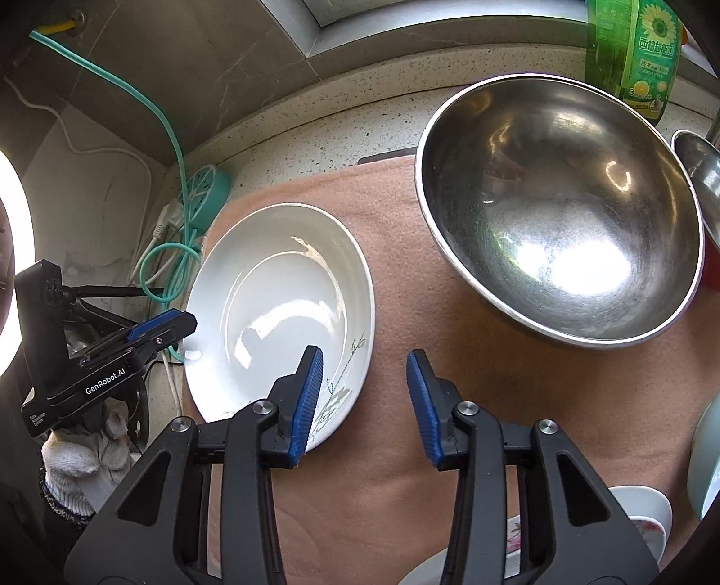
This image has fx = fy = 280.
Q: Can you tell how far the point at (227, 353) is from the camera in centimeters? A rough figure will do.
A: ~21cm
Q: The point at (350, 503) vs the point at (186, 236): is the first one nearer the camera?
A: yes
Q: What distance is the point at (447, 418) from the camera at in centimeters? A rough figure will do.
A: ~7cm
